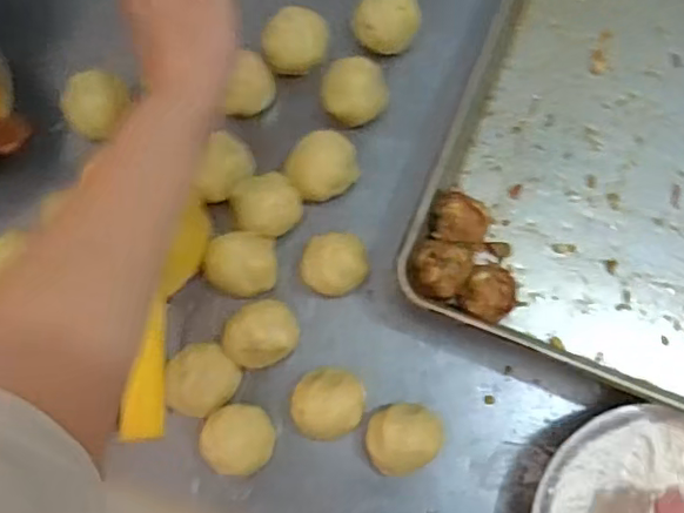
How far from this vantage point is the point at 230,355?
538mm

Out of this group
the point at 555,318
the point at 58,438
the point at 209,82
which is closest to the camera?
the point at 58,438

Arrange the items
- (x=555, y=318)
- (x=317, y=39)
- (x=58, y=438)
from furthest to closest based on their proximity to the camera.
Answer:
(x=317, y=39) > (x=555, y=318) > (x=58, y=438)

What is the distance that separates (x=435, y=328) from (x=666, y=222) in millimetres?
209

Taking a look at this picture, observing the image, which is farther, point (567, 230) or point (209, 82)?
point (567, 230)

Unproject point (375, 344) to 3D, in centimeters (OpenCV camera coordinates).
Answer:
(2.8, 7.4, 56.3)

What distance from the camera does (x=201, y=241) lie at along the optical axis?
552mm

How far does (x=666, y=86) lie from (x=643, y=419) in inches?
11.23

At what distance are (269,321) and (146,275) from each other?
6.56 inches

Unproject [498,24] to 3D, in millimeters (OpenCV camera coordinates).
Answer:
(128, -189, 542)

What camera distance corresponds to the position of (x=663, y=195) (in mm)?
541

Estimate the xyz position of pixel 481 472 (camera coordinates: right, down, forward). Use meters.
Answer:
(0.113, 0.176, 0.540)

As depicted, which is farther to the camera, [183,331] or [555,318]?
[183,331]

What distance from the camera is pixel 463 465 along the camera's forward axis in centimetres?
54.3

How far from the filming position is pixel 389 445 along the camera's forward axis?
19.90 inches

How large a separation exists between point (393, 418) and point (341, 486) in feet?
0.283

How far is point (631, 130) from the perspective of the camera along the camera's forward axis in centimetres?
56.0

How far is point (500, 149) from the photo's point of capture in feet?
1.844

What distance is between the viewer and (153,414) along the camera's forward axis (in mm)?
490

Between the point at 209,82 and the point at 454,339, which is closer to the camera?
the point at 209,82

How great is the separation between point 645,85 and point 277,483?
18.07 inches

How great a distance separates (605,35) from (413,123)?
0.608 feet

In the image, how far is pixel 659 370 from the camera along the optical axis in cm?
51.1
